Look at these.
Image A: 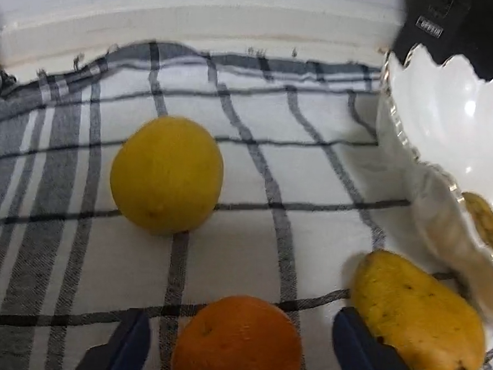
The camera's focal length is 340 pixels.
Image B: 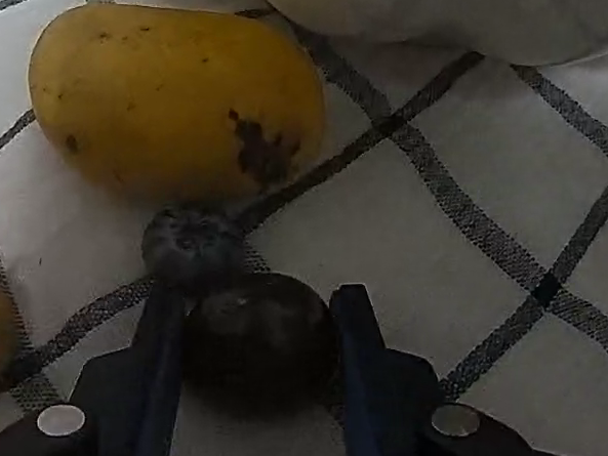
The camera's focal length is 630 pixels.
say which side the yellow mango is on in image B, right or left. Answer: left
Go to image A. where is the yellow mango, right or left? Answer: right
